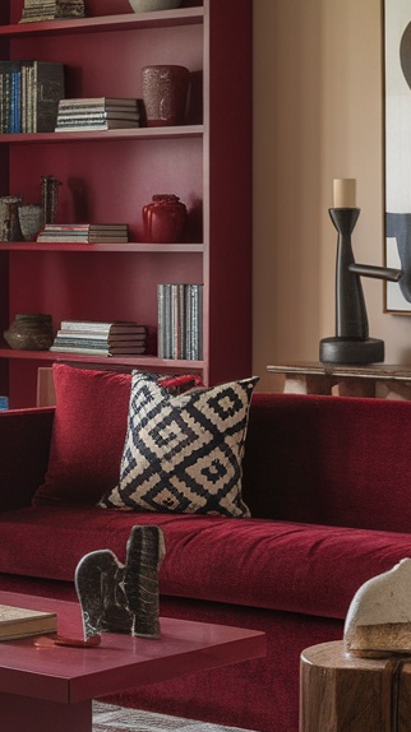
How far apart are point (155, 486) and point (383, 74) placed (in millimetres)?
1976

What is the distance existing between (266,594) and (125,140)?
9.37ft

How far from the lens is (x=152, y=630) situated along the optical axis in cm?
362

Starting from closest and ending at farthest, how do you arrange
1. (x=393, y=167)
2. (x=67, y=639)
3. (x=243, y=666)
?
(x=67, y=639), (x=243, y=666), (x=393, y=167)

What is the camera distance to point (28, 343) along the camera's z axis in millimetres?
6801

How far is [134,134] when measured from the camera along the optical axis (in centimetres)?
640

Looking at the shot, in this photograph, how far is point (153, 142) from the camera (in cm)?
665

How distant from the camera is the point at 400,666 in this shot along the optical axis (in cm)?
269

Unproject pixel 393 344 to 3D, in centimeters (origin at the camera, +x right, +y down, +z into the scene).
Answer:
(64, -7, 610)

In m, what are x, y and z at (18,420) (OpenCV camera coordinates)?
(-0.54, 0.16, 5.11)

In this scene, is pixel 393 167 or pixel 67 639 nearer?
pixel 67 639

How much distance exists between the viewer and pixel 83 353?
21.8ft

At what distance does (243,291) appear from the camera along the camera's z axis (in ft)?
21.0

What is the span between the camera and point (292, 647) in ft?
14.1

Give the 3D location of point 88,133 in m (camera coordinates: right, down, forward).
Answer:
(-0.43, -0.86, 6.55)

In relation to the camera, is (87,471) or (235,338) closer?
(87,471)

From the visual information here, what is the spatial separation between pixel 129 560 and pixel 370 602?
1.02 m

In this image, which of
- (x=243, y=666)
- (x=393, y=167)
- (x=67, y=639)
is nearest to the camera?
(x=67, y=639)

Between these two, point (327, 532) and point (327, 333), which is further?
point (327, 333)

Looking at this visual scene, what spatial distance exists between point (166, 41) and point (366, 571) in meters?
2.99

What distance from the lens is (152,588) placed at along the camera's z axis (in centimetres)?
362

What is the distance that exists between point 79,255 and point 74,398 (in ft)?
6.15

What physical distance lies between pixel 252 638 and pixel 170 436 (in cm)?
123
